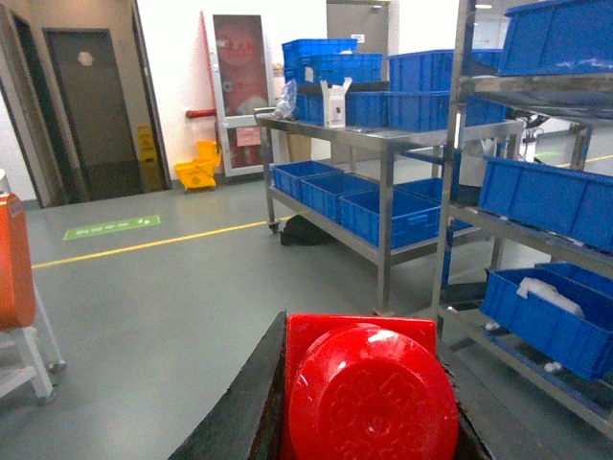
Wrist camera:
1. Please compare the point at (556,375) and the point at (411,95) and say which is nearer to the camera.
The point at (556,375)
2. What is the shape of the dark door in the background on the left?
An upright rectangle.
3. I need to know: is the point at (369,393) over 1 inch from the camera? (Y/N)
Y
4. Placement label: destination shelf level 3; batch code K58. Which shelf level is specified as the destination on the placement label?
Shelf level 3.
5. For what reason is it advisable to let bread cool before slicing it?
Cooling allows the crumb to set, so that the bread slices cleanly without becoming gummy.
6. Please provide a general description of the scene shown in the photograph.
The photograph shows an indoor work area with a smooth grey floor marked by a yellow line. Metal racks holding many bins stand on the right, while a dark door and a pale wall are visible in the background. A glossy red object with a rounded front occupies the bottom of the view.
7. The point at (543,240) or the point at (335,410), which one's closer?
The point at (335,410)
8. How far off is the point at (346,426) from the point at (369,393)?
0.3 inches
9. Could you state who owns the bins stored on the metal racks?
The owner of the bins cannot be determined from the photograph.
